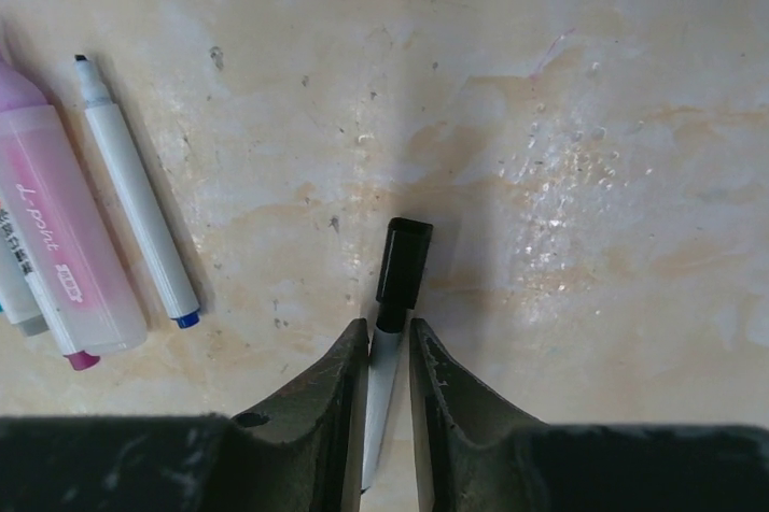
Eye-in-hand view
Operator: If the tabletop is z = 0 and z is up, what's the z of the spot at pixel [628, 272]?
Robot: 0 millimetres.
